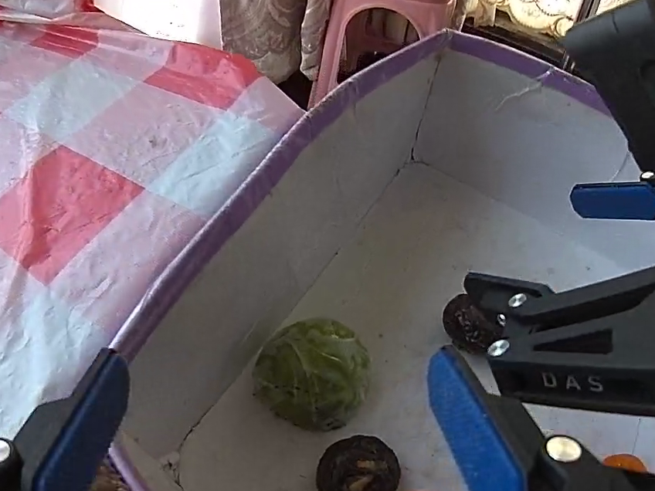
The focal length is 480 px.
If you swept your eyes down from the top edge of the picture, which of the green fruit located at 310,374 or the wrinkled dark fruit located at 357,472 would you come to first? the green fruit
If pixels are streamed from the bottom row upward, does the green fruit located at 310,374 arrive before the wrinkled dark fruit located at 357,472? no
